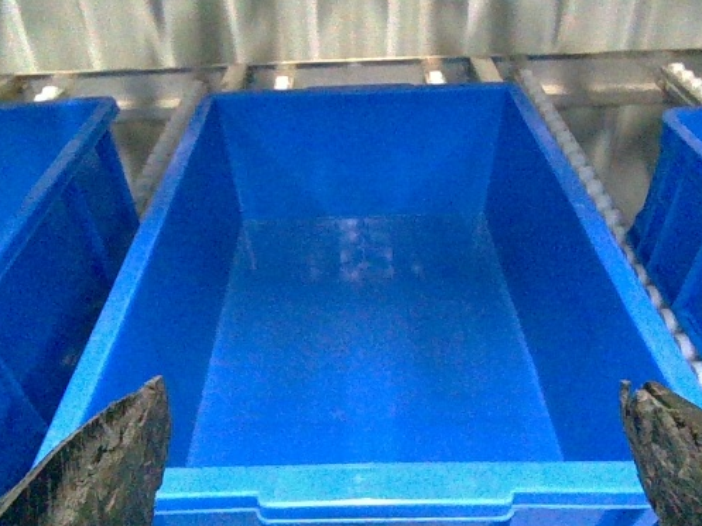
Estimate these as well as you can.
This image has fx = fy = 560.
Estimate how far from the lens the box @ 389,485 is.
270 mm
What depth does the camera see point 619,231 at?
626 mm
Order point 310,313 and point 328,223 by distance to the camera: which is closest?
Point 310,313
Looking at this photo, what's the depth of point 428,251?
695 mm
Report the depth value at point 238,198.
722 mm
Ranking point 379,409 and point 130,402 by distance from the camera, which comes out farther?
Point 379,409
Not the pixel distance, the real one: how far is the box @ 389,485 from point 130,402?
207 mm
